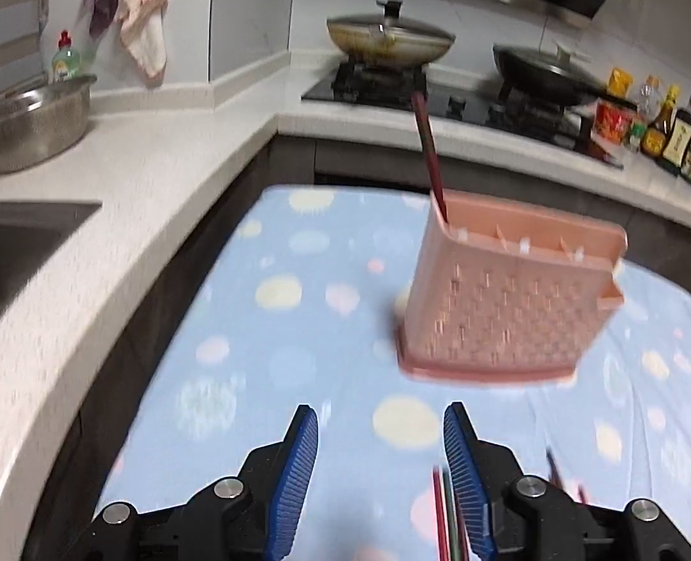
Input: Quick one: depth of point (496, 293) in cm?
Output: ~26.3 cm
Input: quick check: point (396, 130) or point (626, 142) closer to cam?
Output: point (396, 130)
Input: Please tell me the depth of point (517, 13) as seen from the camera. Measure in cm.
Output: ~93.0 cm
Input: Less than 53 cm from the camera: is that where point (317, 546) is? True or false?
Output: true
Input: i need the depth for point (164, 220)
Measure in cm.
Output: ~37.9 cm
